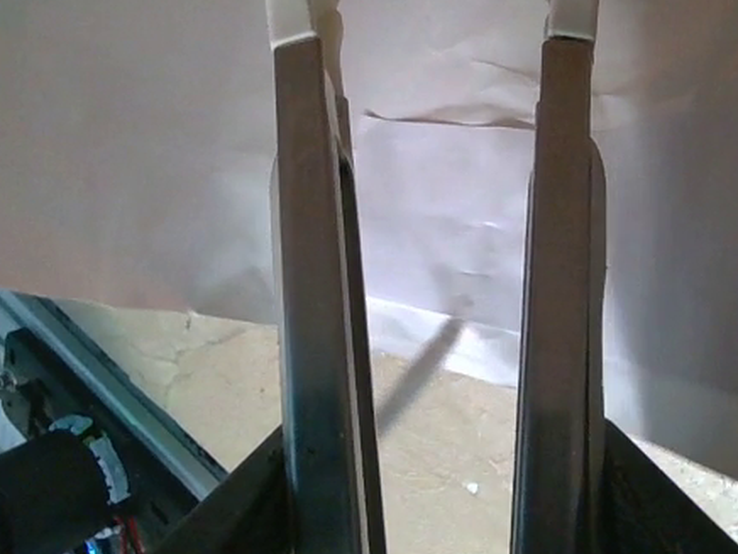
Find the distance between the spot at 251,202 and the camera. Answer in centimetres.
I'd estimate 27.0 cm.
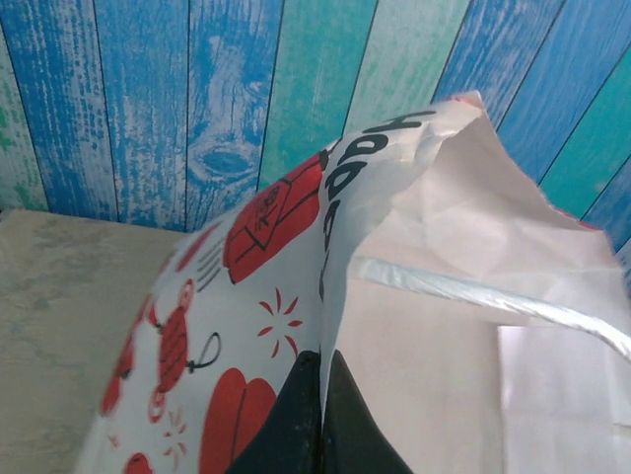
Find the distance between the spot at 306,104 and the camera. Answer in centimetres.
I'd estimate 46.1 cm.
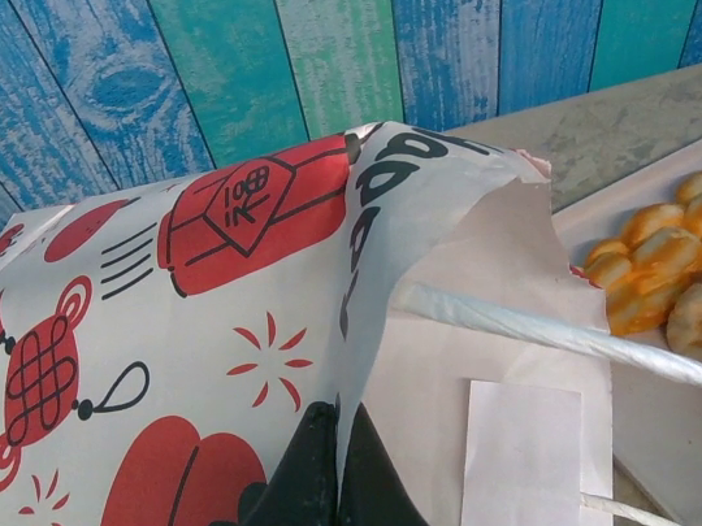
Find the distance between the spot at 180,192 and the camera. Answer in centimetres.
I'd estimate 15.7 cm.
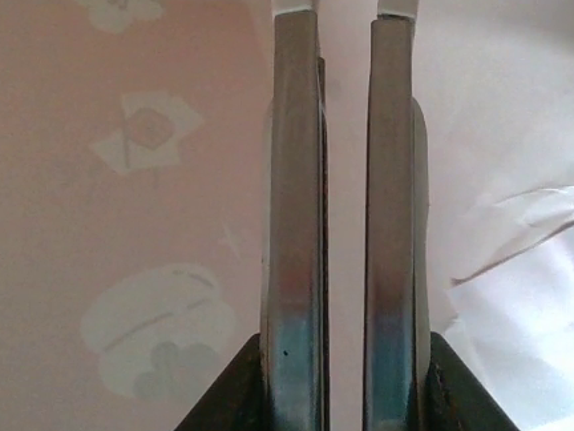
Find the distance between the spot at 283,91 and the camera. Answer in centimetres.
I'd estimate 7.9 cm.
